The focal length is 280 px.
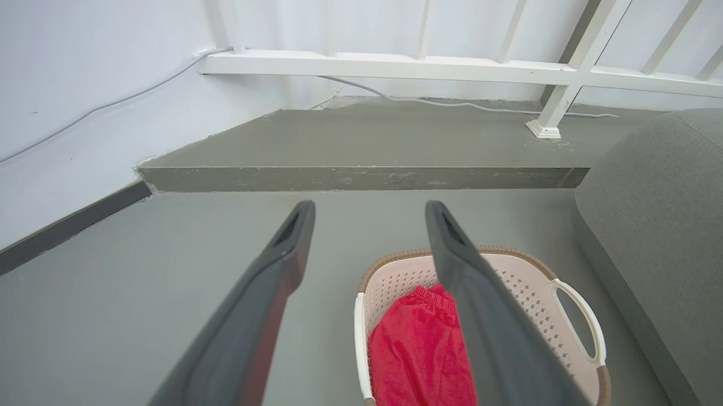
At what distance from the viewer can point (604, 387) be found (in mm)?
283

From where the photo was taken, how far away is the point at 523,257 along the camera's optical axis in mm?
399

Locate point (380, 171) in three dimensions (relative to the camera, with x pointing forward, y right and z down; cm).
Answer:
(62.6, 4.7, -4.8)

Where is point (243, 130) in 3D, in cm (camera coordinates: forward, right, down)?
(69.3, -29.3, -15.7)

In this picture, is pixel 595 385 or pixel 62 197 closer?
pixel 595 385

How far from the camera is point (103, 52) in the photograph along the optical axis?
0.434 metres

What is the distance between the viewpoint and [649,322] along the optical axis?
0.378 m

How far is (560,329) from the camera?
359 millimetres

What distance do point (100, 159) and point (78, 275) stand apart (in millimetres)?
223

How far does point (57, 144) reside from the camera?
1.478ft

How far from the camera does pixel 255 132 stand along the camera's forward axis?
2.261ft

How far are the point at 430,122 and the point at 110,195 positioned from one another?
77.4cm

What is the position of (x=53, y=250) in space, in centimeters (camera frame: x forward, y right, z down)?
(51.4, -61.0, 11.7)

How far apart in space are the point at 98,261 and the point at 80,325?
0.126 meters

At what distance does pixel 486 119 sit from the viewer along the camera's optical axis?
79.1 centimetres

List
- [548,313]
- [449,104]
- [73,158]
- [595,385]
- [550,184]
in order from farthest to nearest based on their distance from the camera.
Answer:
[449,104] > [550,184] > [73,158] > [548,313] > [595,385]

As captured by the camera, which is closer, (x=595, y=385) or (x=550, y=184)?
(x=595, y=385)

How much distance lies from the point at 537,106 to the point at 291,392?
998 mm

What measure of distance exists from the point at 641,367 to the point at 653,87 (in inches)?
26.07

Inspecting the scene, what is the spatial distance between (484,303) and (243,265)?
1.750 feet

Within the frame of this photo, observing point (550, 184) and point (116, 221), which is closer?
point (116, 221)

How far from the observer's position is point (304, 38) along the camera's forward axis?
708 mm

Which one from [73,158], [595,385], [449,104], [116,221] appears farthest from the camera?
[449,104]
